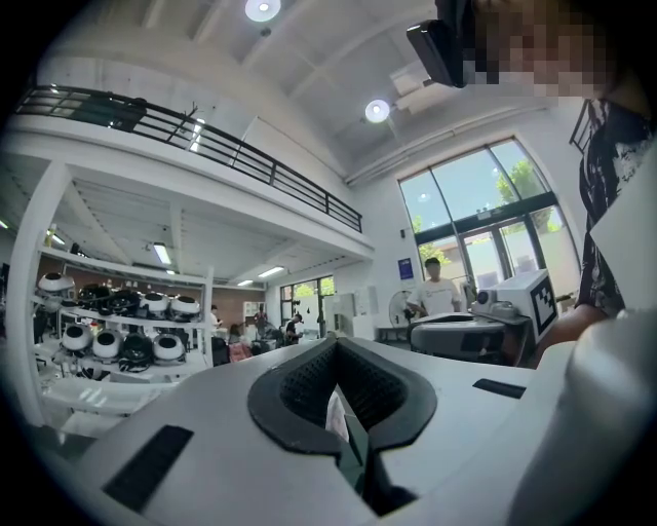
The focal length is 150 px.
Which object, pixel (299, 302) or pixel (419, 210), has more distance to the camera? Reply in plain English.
Measured from the camera, the farther of pixel (299, 302) and pixel (419, 210) is pixel (299, 302).
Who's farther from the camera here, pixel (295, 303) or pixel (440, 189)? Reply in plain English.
In terms of distance to the camera, between pixel (295, 303) and pixel (440, 189) the larger belongs to pixel (295, 303).
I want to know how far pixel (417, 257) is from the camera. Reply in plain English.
Pixel (417, 257) sits 3.22 m from the camera.
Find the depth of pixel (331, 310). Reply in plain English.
The range from the camera to pixel (331, 310) is 3.97 m.
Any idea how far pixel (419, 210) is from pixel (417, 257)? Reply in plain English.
The distance from pixel (419, 210) to pixel (417, 257) is 1.27 m.
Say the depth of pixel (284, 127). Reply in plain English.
The depth of pixel (284, 127) is 2.78 m.
